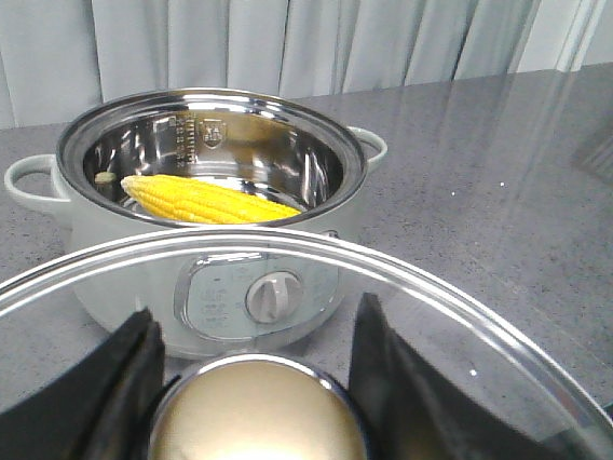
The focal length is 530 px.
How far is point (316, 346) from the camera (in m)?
0.43
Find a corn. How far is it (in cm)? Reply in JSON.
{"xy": [194, 200], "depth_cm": 42.8}
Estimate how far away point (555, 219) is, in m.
0.62
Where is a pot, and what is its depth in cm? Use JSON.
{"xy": [266, 146], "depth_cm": 50.9}
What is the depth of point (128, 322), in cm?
11.1
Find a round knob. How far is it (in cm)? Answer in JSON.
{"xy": [273, 297], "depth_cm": 34.7}
